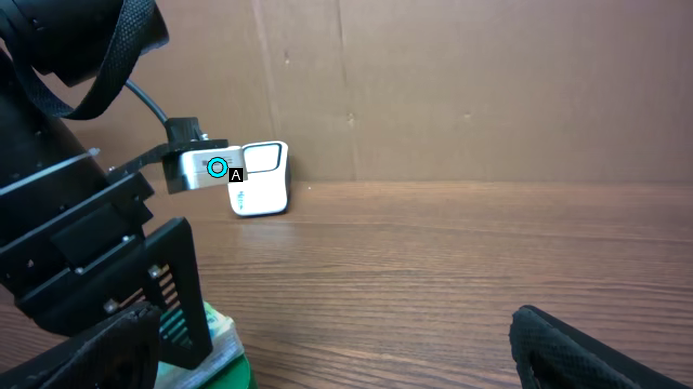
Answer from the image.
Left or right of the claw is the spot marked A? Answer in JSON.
{"result": "left"}
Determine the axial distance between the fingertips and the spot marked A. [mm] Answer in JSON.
{"result_mm": 117}
